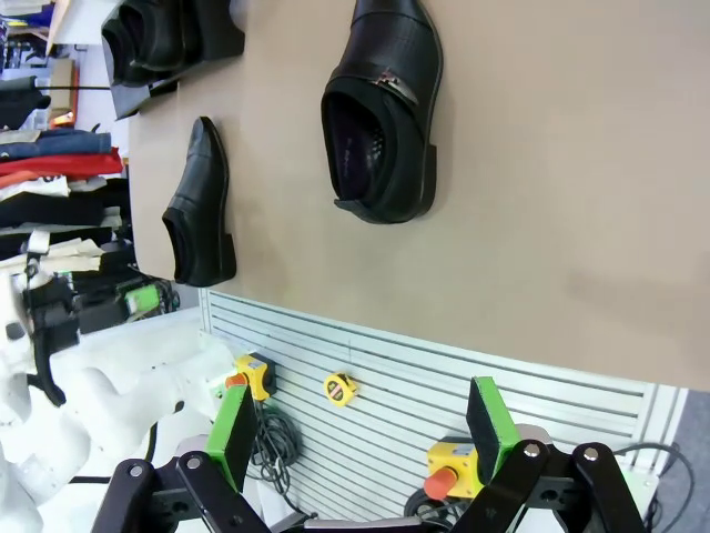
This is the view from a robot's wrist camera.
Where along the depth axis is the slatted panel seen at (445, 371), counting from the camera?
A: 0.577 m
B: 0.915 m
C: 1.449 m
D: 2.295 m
A
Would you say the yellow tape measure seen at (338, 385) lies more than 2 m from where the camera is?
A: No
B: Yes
A
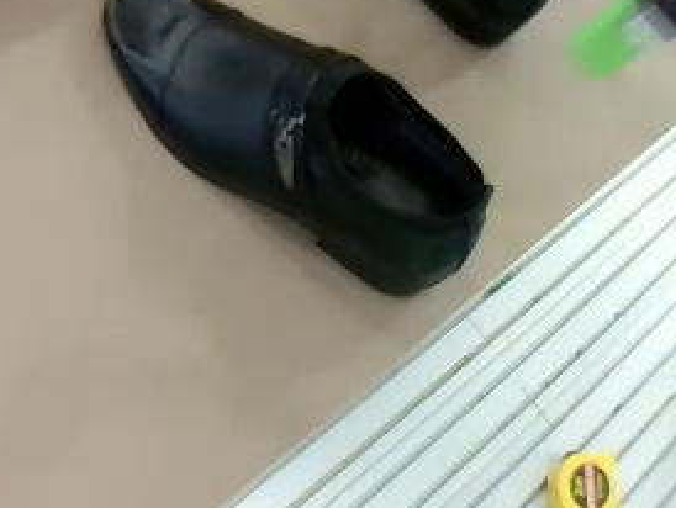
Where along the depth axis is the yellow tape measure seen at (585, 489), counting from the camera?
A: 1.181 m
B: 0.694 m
B
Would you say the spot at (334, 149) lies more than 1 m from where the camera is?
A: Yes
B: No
B
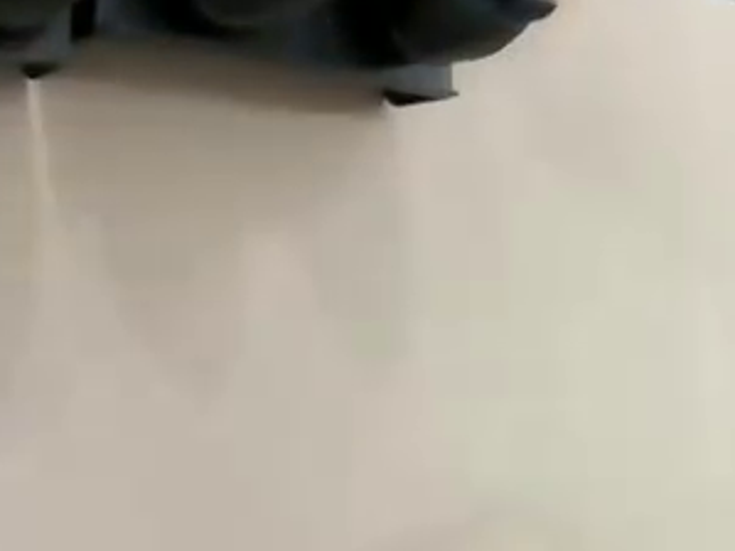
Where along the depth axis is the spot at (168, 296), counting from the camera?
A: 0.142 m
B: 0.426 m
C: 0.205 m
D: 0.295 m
B
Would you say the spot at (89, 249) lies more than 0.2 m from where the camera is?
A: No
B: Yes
B
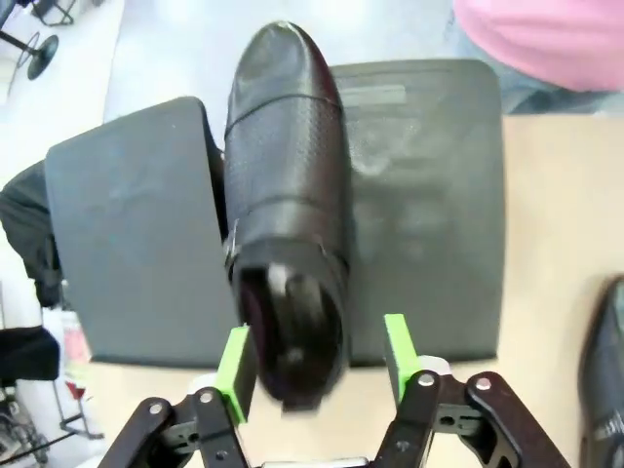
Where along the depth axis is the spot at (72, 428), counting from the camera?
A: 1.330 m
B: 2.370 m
A
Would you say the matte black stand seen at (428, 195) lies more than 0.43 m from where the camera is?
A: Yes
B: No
B
